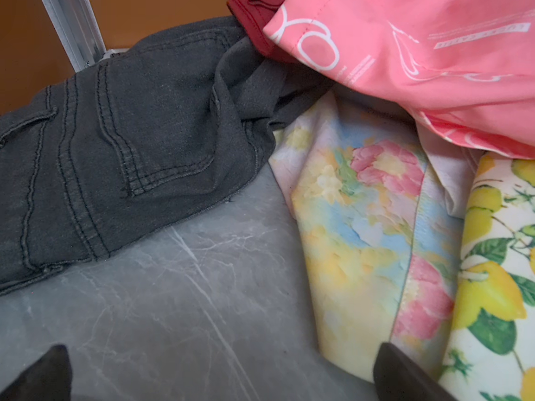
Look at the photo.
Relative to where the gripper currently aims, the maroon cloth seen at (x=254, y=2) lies 0.027 metres right and 0.098 metres up.
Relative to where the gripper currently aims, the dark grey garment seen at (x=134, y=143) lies 0.059 metres left and 0.016 metres up.
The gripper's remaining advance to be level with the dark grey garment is 0.139 metres.
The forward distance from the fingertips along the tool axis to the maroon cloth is 0.220 metres.
